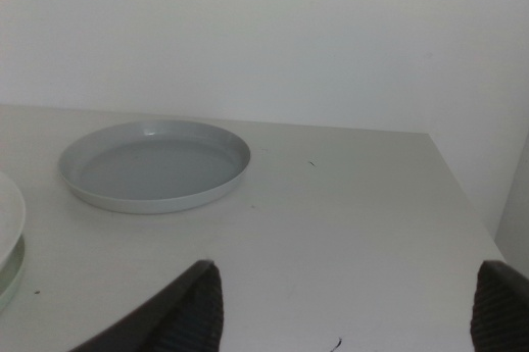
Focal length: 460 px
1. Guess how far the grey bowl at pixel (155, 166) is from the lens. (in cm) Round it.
50 centimetres
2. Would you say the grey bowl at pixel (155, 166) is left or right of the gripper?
left
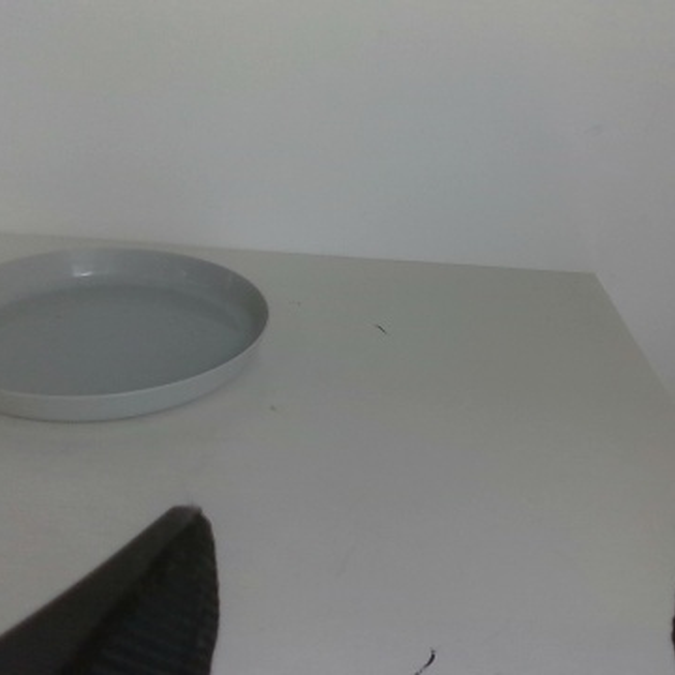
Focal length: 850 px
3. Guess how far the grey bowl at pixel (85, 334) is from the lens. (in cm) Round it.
50 centimetres
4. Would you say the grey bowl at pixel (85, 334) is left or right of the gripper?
left
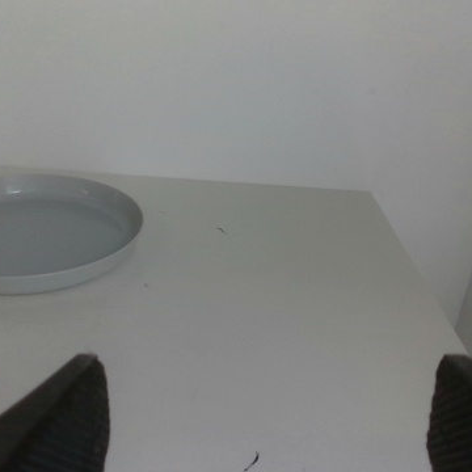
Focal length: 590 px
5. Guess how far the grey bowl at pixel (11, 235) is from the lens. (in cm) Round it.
49 centimetres
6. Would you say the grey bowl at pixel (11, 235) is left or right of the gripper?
left
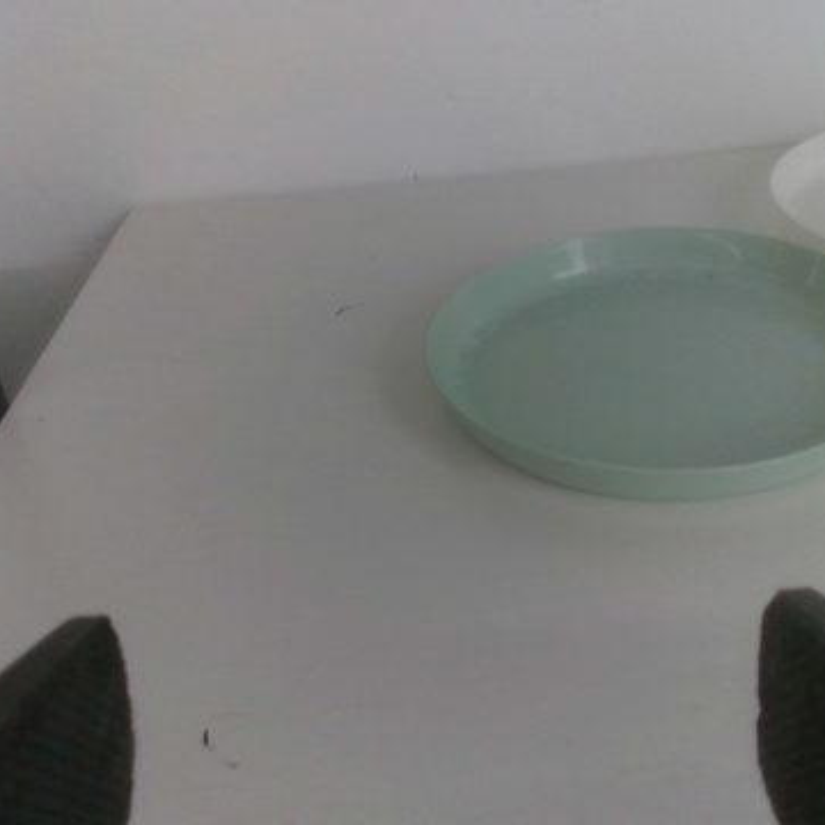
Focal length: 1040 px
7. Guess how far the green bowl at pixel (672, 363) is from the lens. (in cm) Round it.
43 centimetres
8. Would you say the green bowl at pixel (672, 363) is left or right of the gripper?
right
